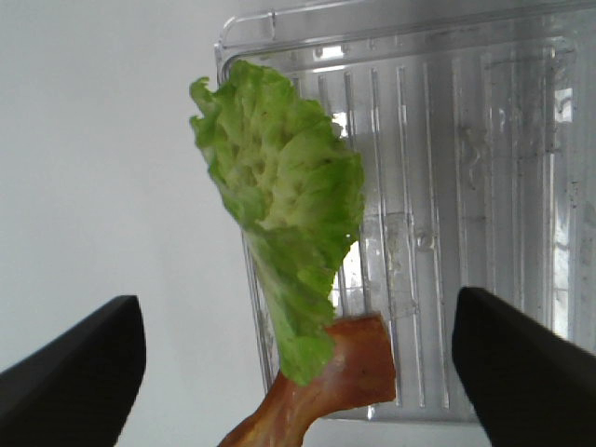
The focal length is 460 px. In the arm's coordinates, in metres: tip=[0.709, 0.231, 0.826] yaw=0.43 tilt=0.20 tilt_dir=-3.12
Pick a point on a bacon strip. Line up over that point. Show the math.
Bacon strip: at (358, 377)
Spot straight below the gripper: (302, 304)
Gap right in the picture ≈ 0.019 m
Gap up in the picture ≈ -0.075 m
Picture right, in the arm's axes = (cos(yaw), sin(yaw)) = (cos(0.43), sin(0.43)) = (0.909, 0.417)
Picture up, in the arm's axes = (-sin(yaw), cos(yaw)) = (-0.417, 0.909)
Move = gap right · picture right + gap up · picture up = 0.019 · (0.909, 0.417) + (-0.075) · (-0.417, 0.909) = (0.049, -0.060) m
Goal = tip + move = (0.709, 0.231) + (0.049, -0.060) = (0.758, 0.171) m
Length of the move = √(0.049² + (-0.060)²) = 0.077 m
Already lined up (within 0.02 m)? 0.077 ≥ 0.02, so no
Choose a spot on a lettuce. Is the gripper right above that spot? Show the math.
Lettuce: at (289, 179)
Spot straight below the gripper: (302, 304)
Gap right in the picture ≈ -0.015 m
Gap up in the picture ≈ 0.022 m
Picture right, in the arm's axes = (cos(yaw), sin(yaw)) = (cos(0.43), sin(0.43)) = (0.909, 0.417)
Picture up, in the arm's axes = (-sin(yaw), cos(yaw)) = (-0.417, 0.909)
Move = gap right · picture right + gap up · picture up = -0.015 · (0.909, 0.417) + 0.022 · (-0.417, 0.909) = (-0.023, 0.014) m
Goal = tip + move = (0.709, 0.231) + (-0.023, 0.014) = (0.686, 0.245) m
Length of the move = √((-0.023)² + 0.014²) = 0.027 m
Lined up (within 0.02 m)? 0.027 ≥ 0.02, so no
